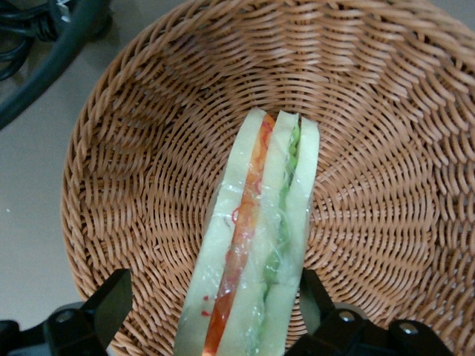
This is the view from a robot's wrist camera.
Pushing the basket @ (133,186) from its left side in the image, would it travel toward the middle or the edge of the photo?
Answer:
the middle
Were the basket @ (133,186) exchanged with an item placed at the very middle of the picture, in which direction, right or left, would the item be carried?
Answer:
left
